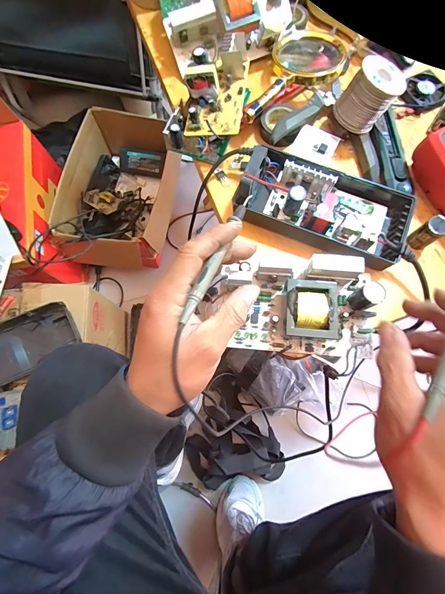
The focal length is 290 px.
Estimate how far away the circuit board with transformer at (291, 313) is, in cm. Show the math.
Edges: (221, 290), (385, 290)
Physical span: about 16.0 cm
Span in the image = 385 - 221 = 164 px
Distance = focal length * physical span / span in the image = 290 * 16.0 / 164 = 28.3 cm
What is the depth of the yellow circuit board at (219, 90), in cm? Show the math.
Edges: (223, 53), (222, 136)
Physical span: about 9.4 cm
Span in the image = sqrt((223 - 222)^2 + (136 - 53)^2) = 83 px
Distance = focal length * physical span / span in the image = 290 * 9.4 / 83 = 32.8 cm
